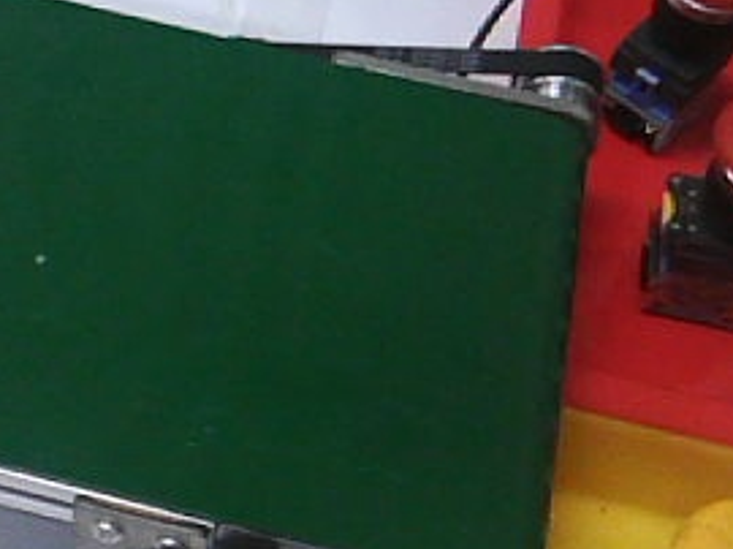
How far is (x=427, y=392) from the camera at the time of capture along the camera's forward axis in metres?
0.34

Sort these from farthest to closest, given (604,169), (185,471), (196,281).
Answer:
1. (604,169)
2. (196,281)
3. (185,471)

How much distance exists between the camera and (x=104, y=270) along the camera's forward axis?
0.34m

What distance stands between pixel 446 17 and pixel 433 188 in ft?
0.50

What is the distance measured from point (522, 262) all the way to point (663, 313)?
0.10m

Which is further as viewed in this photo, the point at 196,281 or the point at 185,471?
the point at 196,281

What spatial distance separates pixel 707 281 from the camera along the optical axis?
16.61 inches

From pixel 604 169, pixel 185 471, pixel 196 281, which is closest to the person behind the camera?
pixel 185 471

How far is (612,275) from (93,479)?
206 millimetres

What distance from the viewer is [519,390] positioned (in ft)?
1.12

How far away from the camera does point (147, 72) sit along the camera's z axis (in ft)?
1.24

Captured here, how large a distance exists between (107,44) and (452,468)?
0.16 m

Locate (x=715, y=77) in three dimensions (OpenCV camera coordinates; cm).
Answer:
(11.4, -6.5, 46.3)

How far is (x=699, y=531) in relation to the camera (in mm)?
324

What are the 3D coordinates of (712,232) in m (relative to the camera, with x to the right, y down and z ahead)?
(0.101, -0.012, 0.412)

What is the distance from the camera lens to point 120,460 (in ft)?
1.03

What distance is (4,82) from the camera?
1.203ft

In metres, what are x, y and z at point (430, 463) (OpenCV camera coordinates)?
(0.015, 0.045, 0.326)

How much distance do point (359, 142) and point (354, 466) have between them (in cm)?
9.8

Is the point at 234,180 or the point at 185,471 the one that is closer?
the point at 185,471

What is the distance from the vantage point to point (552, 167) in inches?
15.01

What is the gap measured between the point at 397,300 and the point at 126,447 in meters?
0.08

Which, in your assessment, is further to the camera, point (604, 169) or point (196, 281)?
point (604, 169)
